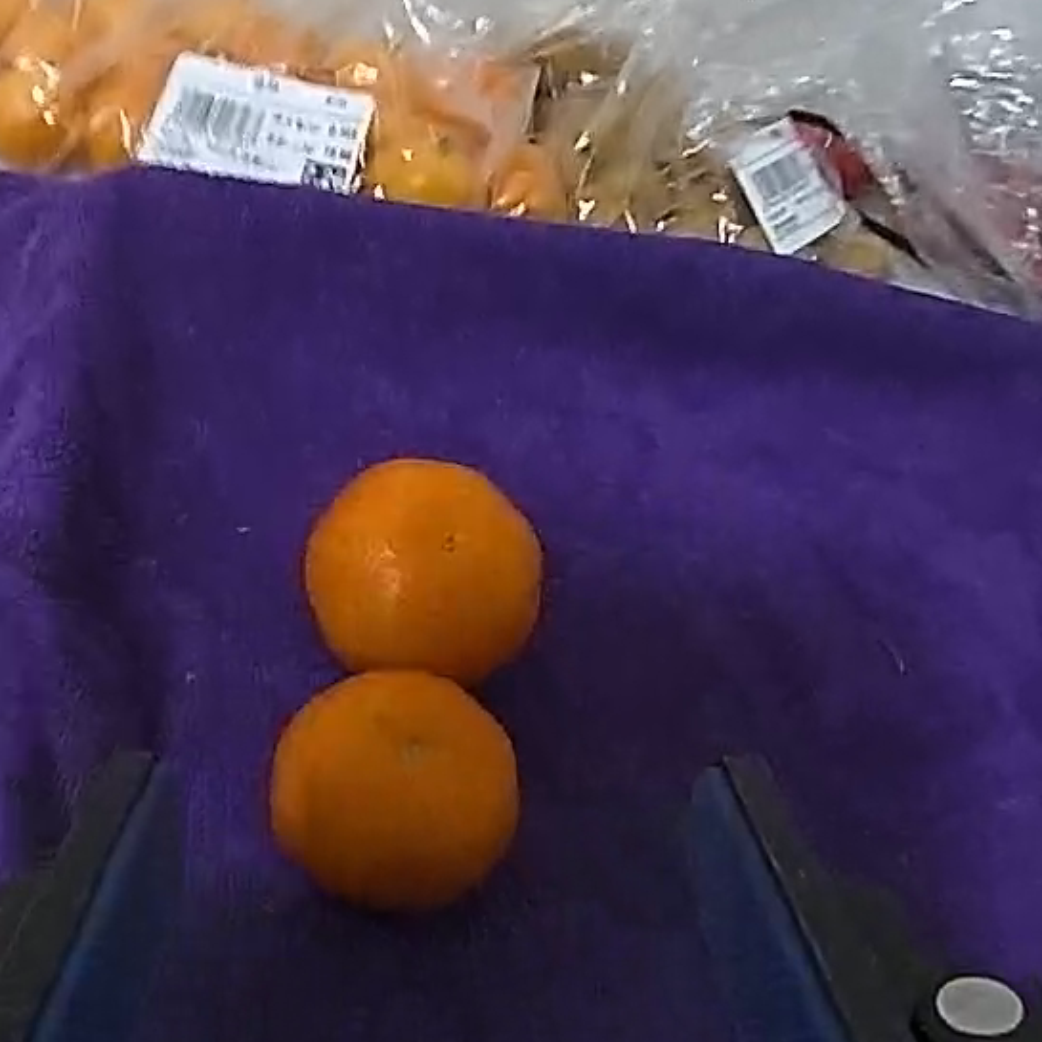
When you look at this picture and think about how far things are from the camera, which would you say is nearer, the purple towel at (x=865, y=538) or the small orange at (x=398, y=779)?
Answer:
The small orange is nearer.
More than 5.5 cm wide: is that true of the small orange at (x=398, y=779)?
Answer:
no
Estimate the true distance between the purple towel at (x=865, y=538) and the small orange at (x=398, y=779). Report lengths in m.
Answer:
It comes to 0.159 m.
